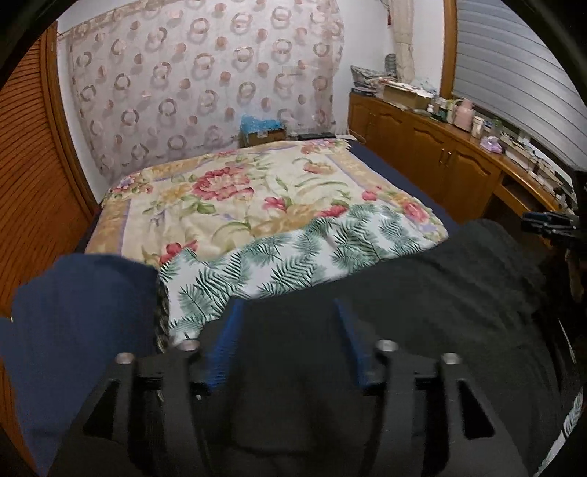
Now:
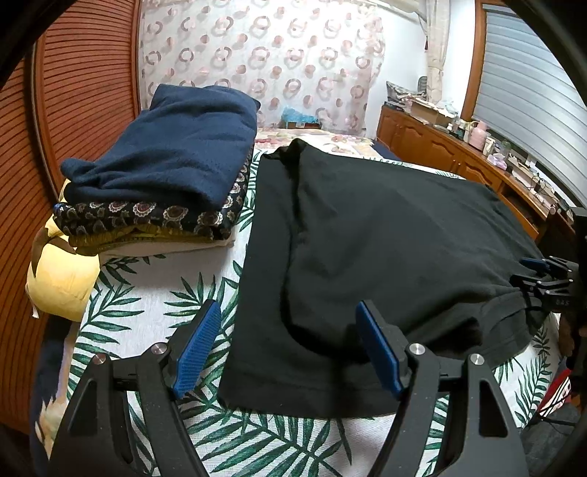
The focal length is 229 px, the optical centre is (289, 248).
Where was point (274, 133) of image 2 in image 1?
[233, 158]
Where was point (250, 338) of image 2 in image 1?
out of view
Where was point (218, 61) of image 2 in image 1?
[158, 80]
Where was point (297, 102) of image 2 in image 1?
[255, 107]
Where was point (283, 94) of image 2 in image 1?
[237, 102]
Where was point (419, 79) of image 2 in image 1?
[386, 57]
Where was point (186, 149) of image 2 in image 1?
out of view
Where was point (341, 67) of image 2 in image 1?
[298, 58]
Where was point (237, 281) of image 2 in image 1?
out of view
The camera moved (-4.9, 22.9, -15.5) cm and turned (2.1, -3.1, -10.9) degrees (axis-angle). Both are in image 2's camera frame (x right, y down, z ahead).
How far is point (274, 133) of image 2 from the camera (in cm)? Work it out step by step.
In image 1: (233, 158)
Lens distortion: too large to triangulate
Depth ≈ 122.4 cm
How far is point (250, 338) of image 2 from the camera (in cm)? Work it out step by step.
In image 1: out of view, so can't triangulate
Depth ≈ 12.5 cm
